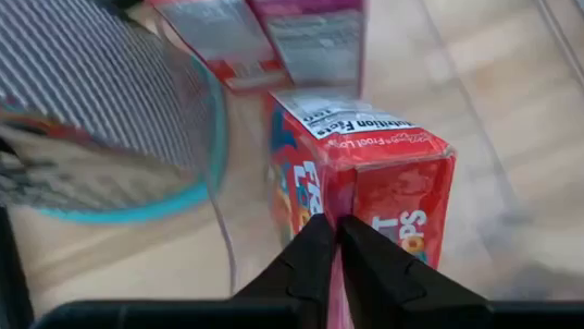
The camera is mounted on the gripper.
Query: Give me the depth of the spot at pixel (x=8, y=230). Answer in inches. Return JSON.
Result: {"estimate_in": 10.5}
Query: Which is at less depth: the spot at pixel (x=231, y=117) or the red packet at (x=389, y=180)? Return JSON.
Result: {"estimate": "red packet at (x=389, y=180)"}
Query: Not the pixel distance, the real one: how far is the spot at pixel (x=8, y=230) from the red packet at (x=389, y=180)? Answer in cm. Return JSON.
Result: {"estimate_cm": 29.4}
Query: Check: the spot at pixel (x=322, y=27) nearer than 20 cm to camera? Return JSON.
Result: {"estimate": true}
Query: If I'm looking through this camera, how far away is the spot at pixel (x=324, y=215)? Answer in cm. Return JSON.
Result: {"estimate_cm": 10.7}
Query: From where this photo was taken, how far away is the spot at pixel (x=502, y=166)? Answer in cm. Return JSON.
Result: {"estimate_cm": 21.8}
